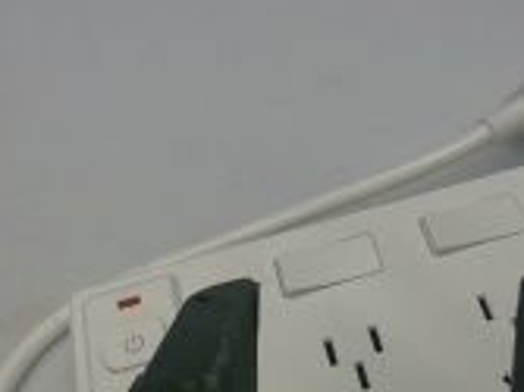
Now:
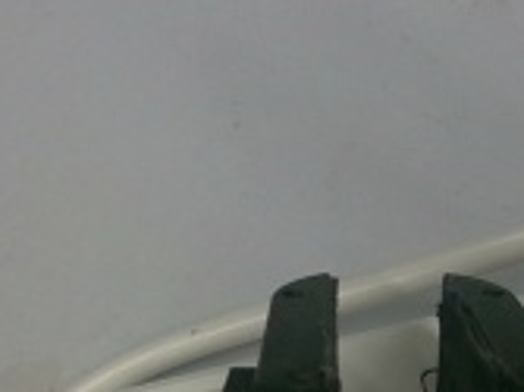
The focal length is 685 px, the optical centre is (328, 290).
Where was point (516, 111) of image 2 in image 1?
[349, 139]
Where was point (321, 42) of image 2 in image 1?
[231, 106]
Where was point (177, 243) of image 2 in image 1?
[135, 224]
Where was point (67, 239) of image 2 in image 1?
[63, 226]
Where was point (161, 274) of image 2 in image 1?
[125, 242]
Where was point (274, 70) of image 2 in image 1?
[200, 123]
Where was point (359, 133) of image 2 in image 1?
[253, 155]
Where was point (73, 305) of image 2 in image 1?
[66, 264]
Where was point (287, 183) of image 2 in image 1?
[207, 186]
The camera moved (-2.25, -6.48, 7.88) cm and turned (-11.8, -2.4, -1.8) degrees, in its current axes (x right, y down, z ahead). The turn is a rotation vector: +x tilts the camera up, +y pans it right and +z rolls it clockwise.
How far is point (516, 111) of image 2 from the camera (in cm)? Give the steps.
Match in image 1: (349, 139)
Lens distortion: small
Corrected for the turn = (349, 139) rotated by (11.8, 2.4, 1.8) degrees = (388, -18)
Parallax in y = -18 - 111 = -129 px
Pixels from centre = -18 - 290 = -308 px
Depth = (focal length × move down - pixels from centre × move ahead) / parallax = (685 × (-6.48) - (-308) × 7.88) / (-129) = (-4438.8 - (-2427.04)) / (-129) = -2011.76 / (-129) = 15.6 cm
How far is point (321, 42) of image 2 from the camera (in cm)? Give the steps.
Match in image 1: (231, 106)
Lens distortion: small
Corrected for the turn = (231, 106) rotated by (11.8, 2.4, 1.8) degrees = (262, -58)
Parallax in y = -58 - 42 = -100 px
Pixels from centre = -58 - 290 = -348 px
Depth = (focal length × move down - pixels from centre × move ahead) / parallax = (685 × (-6.48) - (-348) × 7.88) / (-100) = (-4438.8 - (-2742.24)) / (-100) = -1696.56 / (-100) = 17.0 cm
